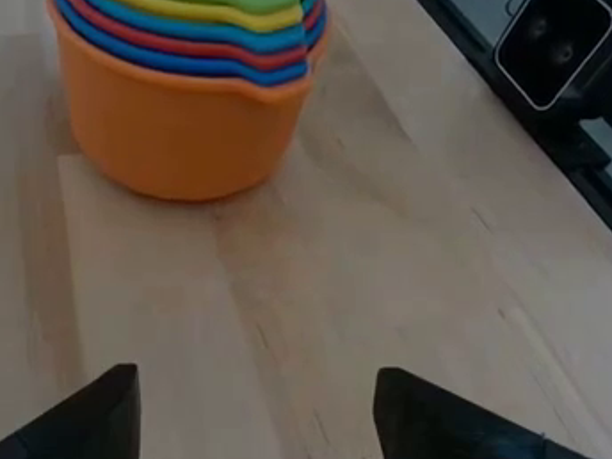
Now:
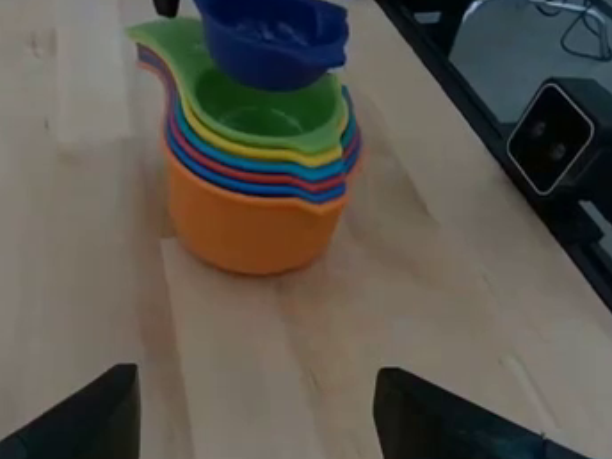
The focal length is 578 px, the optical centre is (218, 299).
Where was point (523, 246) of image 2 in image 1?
[519, 173]
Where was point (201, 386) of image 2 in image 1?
[107, 351]
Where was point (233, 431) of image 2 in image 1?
[151, 412]
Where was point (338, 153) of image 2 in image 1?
[298, 17]
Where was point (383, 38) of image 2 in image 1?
out of view
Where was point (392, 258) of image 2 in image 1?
[361, 185]
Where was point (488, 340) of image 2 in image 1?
[485, 285]
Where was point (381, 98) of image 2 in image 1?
[342, 2]
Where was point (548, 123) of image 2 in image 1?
[550, 20]
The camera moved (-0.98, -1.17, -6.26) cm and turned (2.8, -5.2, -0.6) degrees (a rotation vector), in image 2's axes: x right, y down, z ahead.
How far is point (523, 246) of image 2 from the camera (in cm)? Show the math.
Match in image 1: (519, 173)
Lens distortion: small
Corrected for the turn = (519, 173) rotated by (-2.8, 5.2, 0.6) degrees = (587, 200)
Shift in x = 587 - 523 = 64 px
Pixels from centre = 587 - 218 = 369 px
Depth = (focal length * move right - pixels from centre * move ahead) / shift = (578 * (-0.98) - 369 * (-6.26)) / 64 = (-566.44 - (-2309.94)) / 64 = 1743.5 / 64 = 27.2 cm
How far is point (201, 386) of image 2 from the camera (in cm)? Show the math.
Match in image 1: (107, 351)
Lens distortion: small
Corrected for the turn = (107, 351) rotated by (-2.8, 5.2, 0.6) degrees = (159, 378)
Shift in x = 159 - 201 = -42 px
Pixels from centre = 159 - 218 = -59 px
Depth = (focal length * move right - pixels from centre * move ahead) / shift = (578 * (-0.98) - (-59) * (-6.26)) / (-42) = (-566.44 - 369.34) / (-42) = -935.78 / (-42) = 22.3 cm
